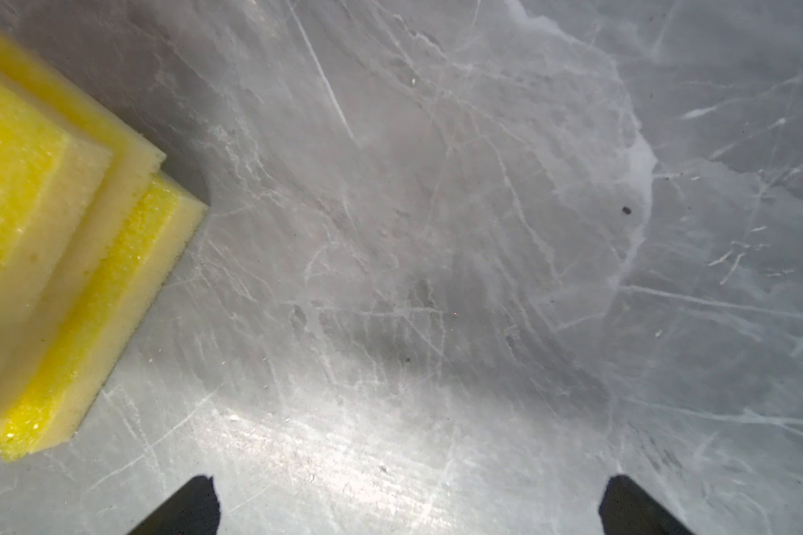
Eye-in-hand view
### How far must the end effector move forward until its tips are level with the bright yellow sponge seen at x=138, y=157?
6.6 cm

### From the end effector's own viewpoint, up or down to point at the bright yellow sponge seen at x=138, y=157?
up

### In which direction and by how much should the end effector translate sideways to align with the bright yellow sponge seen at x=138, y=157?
left 8.7 cm

